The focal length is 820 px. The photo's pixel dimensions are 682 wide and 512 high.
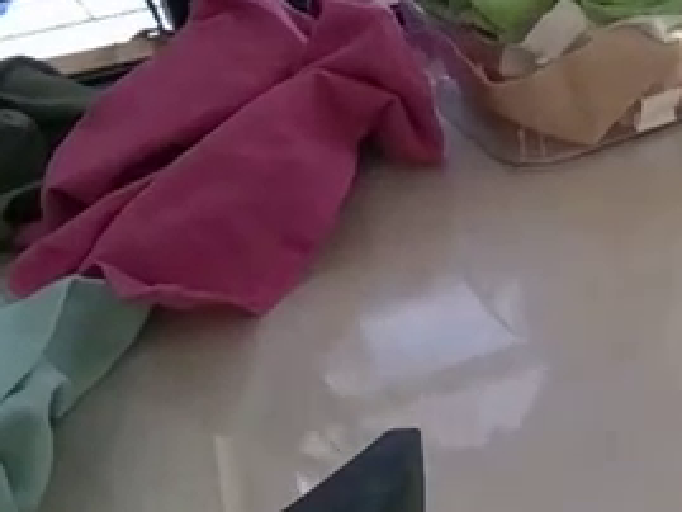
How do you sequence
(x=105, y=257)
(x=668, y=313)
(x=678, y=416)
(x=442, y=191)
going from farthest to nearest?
1. (x=442, y=191)
2. (x=105, y=257)
3. (x=668, y=313)
4. (x=678, y=416)

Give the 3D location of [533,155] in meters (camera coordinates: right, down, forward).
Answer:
(0.105, -0.054, 0.437)

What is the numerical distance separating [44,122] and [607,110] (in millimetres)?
298

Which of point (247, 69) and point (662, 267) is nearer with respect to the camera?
point (662, 267)

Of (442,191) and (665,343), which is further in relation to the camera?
(442,191)

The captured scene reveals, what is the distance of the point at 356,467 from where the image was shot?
9.0cm

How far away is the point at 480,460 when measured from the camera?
0.278m

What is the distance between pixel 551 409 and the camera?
291 mm

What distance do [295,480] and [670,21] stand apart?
0.304m

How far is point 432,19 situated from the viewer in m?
0.452

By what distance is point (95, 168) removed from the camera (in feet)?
1.359

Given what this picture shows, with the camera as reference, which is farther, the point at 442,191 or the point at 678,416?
the point at 442,191

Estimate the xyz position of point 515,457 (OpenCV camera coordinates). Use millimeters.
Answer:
(61, 70, 276)

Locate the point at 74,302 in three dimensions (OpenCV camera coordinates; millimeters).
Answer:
(-99, 19, 333)

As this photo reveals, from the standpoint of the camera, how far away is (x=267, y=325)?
368 mm

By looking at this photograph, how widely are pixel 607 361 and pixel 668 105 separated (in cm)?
19.5

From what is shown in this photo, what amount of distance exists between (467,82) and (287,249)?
5.81 inches

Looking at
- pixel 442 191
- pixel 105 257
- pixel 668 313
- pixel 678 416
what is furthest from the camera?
pixel 442 191

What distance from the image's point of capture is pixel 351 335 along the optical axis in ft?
1.151

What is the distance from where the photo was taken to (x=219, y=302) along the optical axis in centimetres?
36.5

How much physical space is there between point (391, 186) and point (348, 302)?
9.9cm

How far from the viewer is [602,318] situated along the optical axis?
12.82 inches

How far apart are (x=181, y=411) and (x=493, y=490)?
132 millimetres
